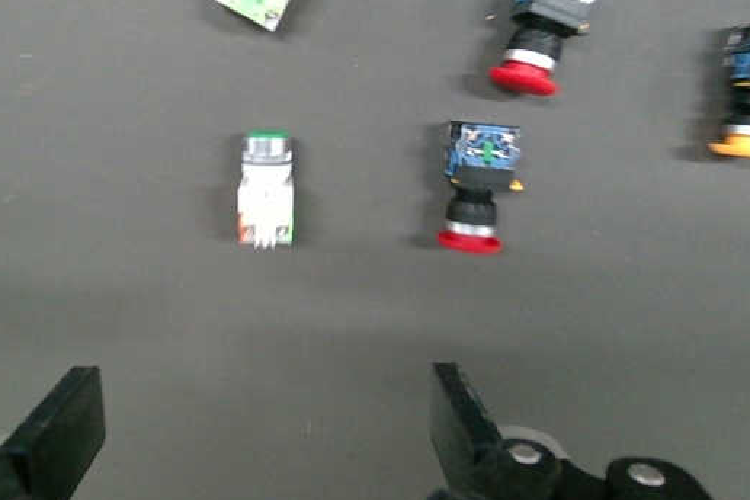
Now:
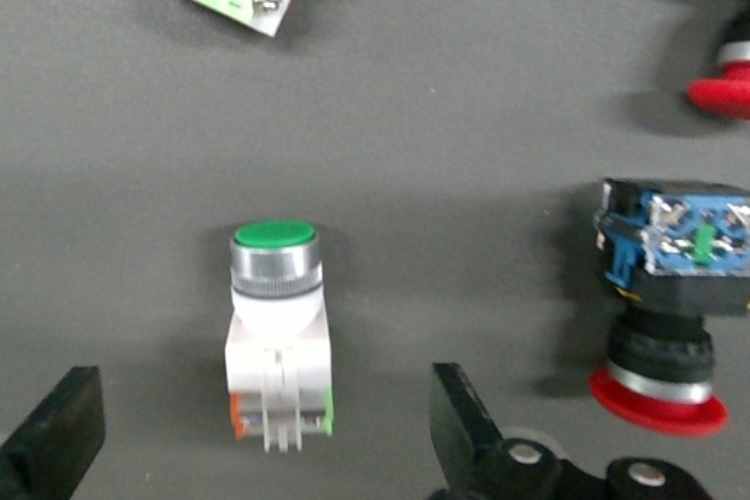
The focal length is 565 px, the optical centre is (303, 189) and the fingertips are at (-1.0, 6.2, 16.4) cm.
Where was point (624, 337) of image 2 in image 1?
[452, 204]
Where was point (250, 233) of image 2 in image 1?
[254, 133]
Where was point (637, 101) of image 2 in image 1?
[466, 78]
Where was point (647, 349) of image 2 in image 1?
[461, 208]
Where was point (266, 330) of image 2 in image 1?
[260, 181]
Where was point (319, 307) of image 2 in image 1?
[288, 173]
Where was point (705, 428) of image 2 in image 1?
[488, 248]
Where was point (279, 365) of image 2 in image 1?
[266, 199]
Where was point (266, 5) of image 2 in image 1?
[270, 15]
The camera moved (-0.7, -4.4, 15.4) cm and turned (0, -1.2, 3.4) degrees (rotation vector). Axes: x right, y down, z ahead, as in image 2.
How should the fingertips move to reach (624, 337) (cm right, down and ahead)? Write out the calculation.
In image 1: (452, 204)
Lens distortion: small
Corrected for the turn = (452, 204) rotated by (0, 1.2, -3.4) degrees = (465, 195)
Shift in x = 465 - 624 = -159 px
Pixels from centre = 465 - 303 = 162 px
Depth = (focal length * move right - pixels from centre * move ahead) / shift = (565 * (-0.7) - 162 * 15.4) / (-159) = (-395.5 - 2494.8) / (-159) = -2890.3 / (-159) = 18.2 cm
Right of the camera = (x - centre x) * depth / focal length = (624 - 303) * 18.2 / 565 = 10.3 cm
Down from the camera = (y - centre y) * depth / focal length = (337 - 189) * 18.2 / 565 = 4.8 cm
From the fingertips = (right, down, depth) - fingertips = (10.3, 4.8, 18.2) - (-1.0, 6.2, 16.4) = (11.3, -1.4, 1.8) cm
Would closing now pinch that exact spot? no
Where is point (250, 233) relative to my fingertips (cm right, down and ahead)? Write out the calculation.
In image 1: (254, 133)
Lens distortion: small
Corrected for the turn = (254, 133) rotated by (0, 1.2, -3.4) degrees = (263, 136)
Shift in y = 136 - 233 = -97 px
Pixels from centre = 136 - 189 = -53 px
Depth = (focal length * move down - pixels from centre * move ahead) / shift = (565 * (-4.4) - (-53) * 15.4) / (-97) = (-2486 - (-816.2)) / (-97) = -1669.8 / (-97) = 17.2 cm
Right of the camera = (x - centre x) * depth / focal length = (250 - 303) * 17.2 / 565 = -1.6 cm
Down from the camera = (y - centre y) * depth / focal length = (233 - 189) * 17.2 / 565 = 1.3 cm
From the fingertips = (right, down, depth) - fingertips = (-1.6, 1.3, 17.2) - (-1.0, 6.2, 16.4) = (-0.6, -4.9, 0.8) cm
Would closing now pinch that exact spot? no
